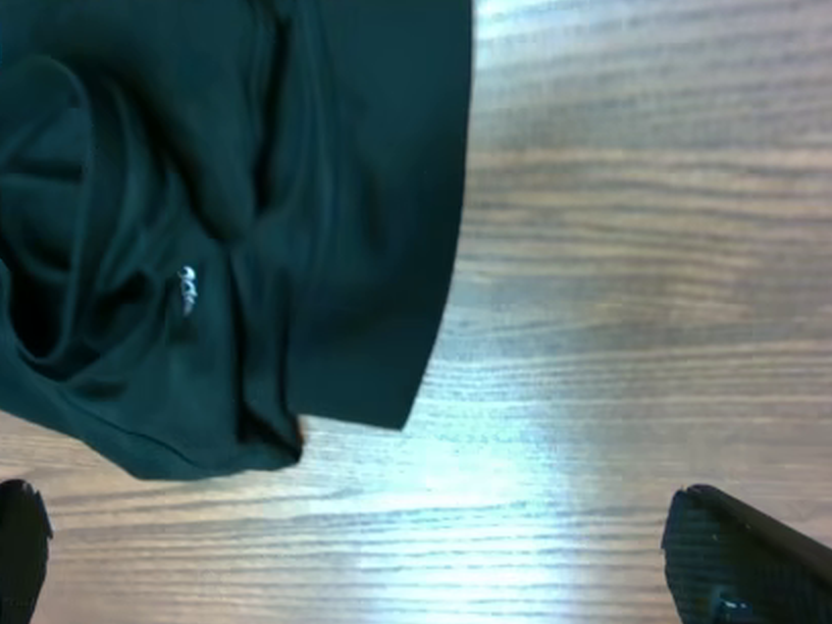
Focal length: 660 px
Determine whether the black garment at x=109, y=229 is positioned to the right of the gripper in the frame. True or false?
false
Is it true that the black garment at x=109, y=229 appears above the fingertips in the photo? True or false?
true
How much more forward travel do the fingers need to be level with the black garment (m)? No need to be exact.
approx. 0.15m
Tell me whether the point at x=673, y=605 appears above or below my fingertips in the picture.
below
